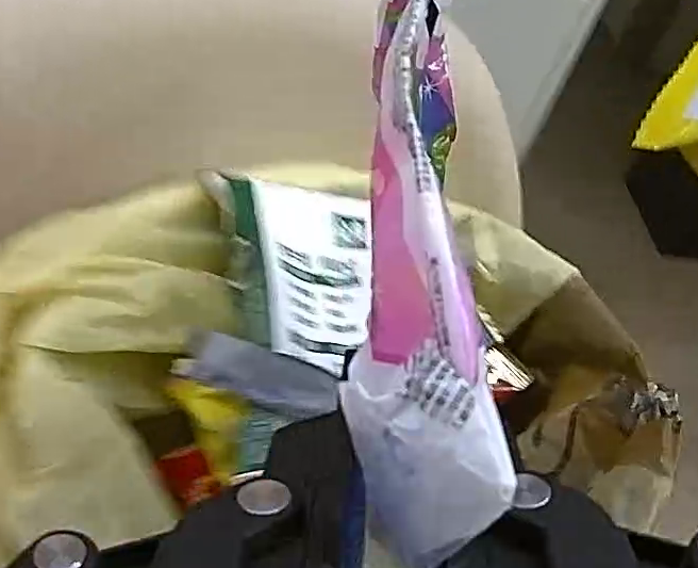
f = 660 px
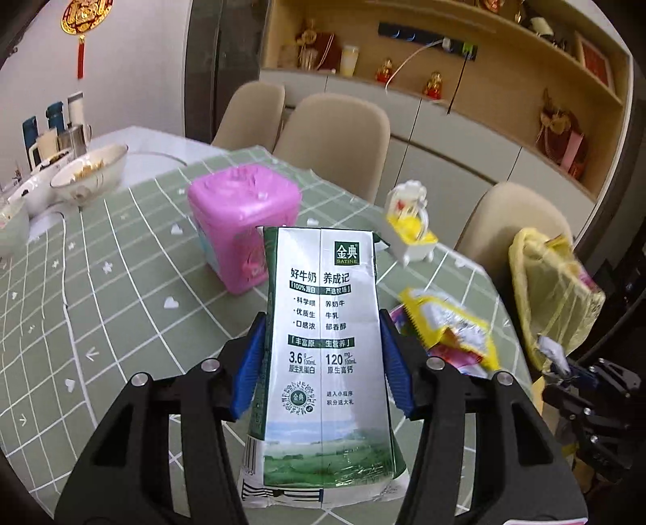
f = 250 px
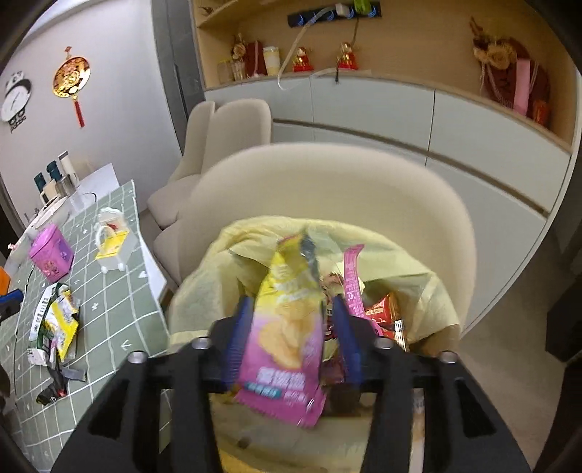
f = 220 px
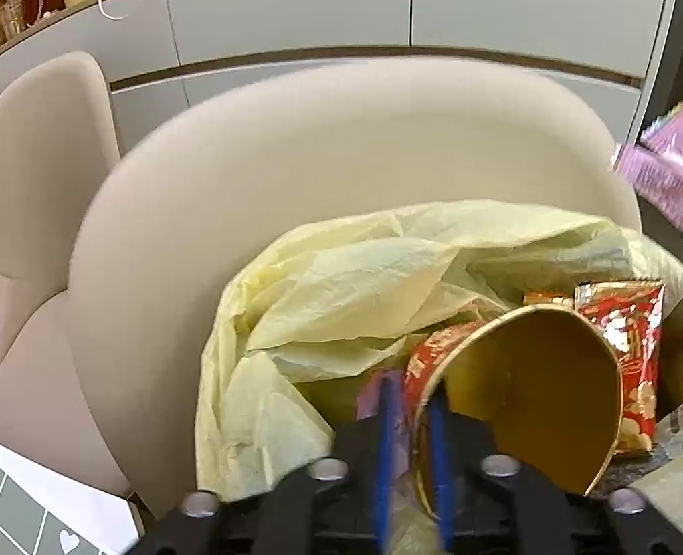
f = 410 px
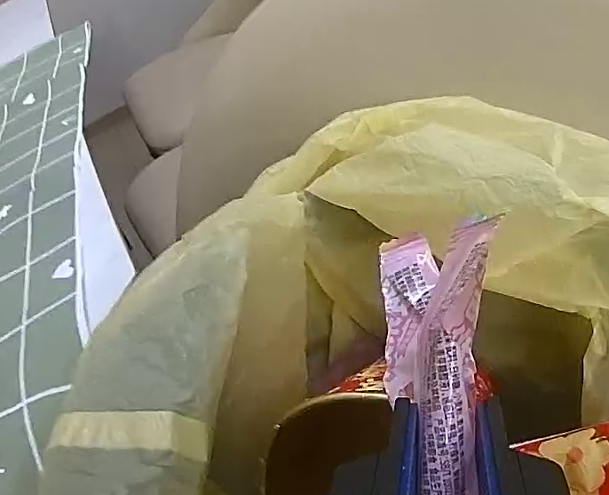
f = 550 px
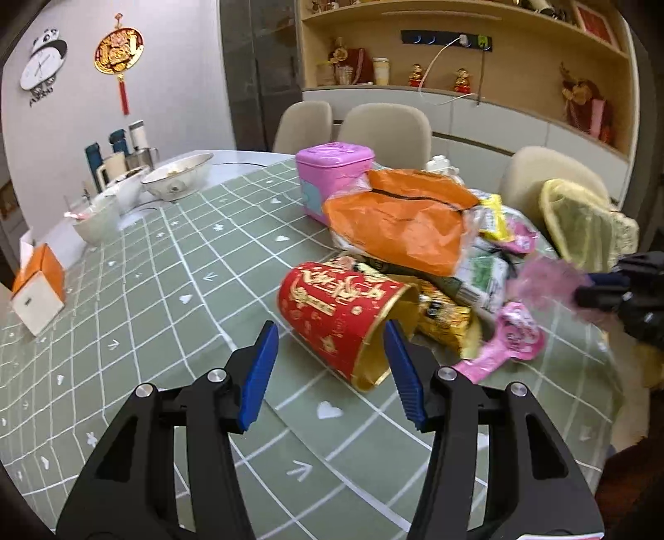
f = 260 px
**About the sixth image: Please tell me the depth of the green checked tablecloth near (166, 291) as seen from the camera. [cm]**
24.1 centimetres

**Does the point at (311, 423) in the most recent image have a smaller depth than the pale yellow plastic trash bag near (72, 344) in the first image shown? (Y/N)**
Y

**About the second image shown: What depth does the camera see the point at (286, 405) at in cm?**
8.6 centimetres

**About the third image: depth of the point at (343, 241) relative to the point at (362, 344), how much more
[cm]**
13.1 centimetres

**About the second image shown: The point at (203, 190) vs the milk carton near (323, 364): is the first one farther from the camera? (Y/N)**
Y

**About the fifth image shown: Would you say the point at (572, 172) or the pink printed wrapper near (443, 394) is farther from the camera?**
the point at (572, 172)

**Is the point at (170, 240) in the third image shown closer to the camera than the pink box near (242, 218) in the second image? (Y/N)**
N

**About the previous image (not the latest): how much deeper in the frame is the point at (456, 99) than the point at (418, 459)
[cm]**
7.6 centimetres

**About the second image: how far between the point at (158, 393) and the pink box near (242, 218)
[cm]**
12.6 centimetres

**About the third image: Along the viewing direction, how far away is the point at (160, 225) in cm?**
105.7 centimetres

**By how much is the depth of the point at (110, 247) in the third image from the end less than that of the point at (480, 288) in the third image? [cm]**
39.1 centimetres

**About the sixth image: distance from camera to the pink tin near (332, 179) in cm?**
27.5 centimetres

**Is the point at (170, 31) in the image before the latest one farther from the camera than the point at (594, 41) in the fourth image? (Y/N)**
Y

